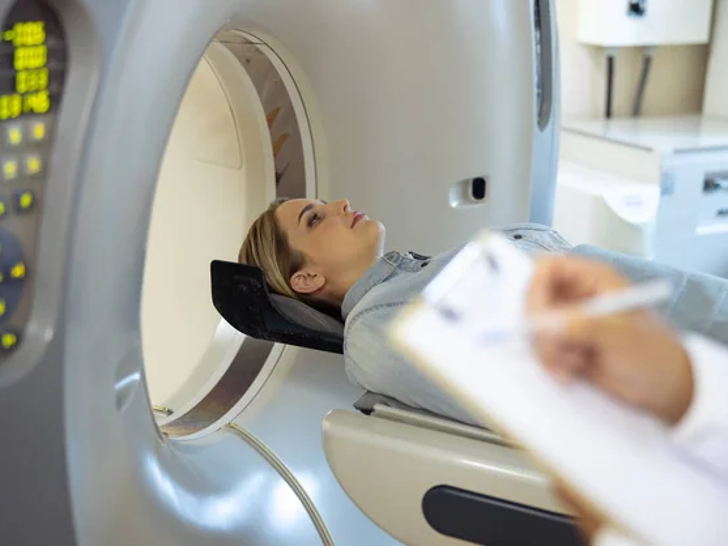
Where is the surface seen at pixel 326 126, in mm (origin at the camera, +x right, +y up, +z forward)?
(-48, 185, 1145)

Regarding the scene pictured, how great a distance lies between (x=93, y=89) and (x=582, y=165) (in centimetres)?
194

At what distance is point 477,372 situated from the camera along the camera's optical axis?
0.40 m

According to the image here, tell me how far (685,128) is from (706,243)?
1.13 feet

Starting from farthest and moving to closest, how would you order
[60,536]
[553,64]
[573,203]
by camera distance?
1. [573,203]
2. [553,64]
3. [60,536]

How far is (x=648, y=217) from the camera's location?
2.02m

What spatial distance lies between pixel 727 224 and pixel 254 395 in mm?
1473

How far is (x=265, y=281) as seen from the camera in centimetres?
110

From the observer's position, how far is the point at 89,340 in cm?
65

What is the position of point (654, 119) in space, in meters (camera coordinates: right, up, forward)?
(0.80, 0.42, 2.53)

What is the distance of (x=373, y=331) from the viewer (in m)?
0.93

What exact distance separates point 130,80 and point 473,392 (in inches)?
14.2

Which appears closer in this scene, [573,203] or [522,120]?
[522,120]

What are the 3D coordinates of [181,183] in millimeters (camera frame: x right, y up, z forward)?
(-285, 140, 1421)

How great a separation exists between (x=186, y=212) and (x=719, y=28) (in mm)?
1784

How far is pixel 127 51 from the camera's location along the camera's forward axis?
2.05ft

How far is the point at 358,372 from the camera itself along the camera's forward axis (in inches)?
37.4

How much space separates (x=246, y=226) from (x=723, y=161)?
1.31 m

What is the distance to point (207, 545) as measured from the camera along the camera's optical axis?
0.84 metres

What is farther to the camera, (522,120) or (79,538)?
(522,120)

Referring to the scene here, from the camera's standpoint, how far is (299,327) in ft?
3.54

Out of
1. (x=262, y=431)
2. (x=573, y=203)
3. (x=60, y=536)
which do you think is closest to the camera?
(x=60, y=536)

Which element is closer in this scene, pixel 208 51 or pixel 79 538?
pixel 79 538
